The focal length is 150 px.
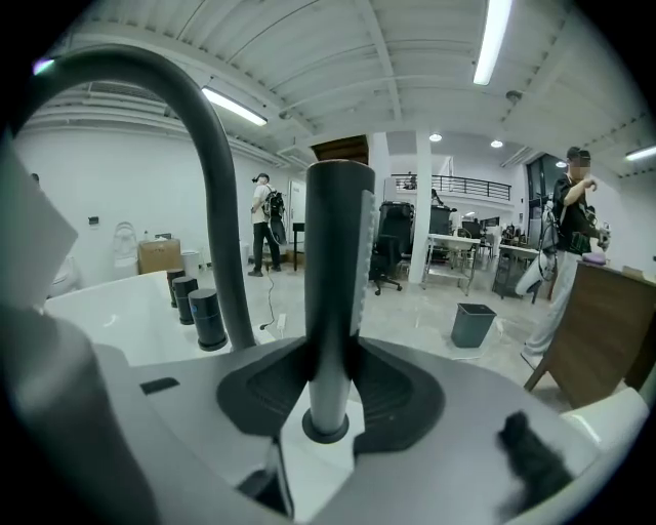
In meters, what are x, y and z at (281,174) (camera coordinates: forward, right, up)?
(4.155, -1.491, 2.593)

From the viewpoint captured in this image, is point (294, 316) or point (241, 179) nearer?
point (294, 316)

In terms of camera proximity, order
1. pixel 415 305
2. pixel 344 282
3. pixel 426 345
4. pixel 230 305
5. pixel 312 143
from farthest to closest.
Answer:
pixel 312 143
pixel 415 305
pixel 426 345
pixel 230 305
pixel 344 282

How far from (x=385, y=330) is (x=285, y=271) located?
6.973 feet

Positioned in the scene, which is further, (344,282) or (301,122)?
(301,122)

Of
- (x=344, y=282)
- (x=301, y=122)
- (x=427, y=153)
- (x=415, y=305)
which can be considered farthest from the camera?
(x=301, y=122)

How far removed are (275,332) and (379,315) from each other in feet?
3.112

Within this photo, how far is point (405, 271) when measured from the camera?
8.736 feet

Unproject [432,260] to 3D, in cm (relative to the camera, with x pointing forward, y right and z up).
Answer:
(262.7, 189.3, 1.6)

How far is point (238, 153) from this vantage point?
287.3cm

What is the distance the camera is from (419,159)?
2.003 metres

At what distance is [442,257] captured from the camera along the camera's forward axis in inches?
101.37

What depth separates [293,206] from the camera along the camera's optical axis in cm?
490.3

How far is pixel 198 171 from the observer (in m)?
2.277

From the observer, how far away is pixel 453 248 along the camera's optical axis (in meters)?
1.940

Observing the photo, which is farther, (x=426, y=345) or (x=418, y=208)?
(x=418, y=208)

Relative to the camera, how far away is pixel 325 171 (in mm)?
64

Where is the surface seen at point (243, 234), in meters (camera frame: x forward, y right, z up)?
(3.459, -2.144, 0.671)

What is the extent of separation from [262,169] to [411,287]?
4377mm

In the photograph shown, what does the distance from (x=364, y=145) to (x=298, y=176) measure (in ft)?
8.743

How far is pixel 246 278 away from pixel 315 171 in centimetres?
265.3

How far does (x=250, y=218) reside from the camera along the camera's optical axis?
3563 millimetres

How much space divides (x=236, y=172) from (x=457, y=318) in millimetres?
4511
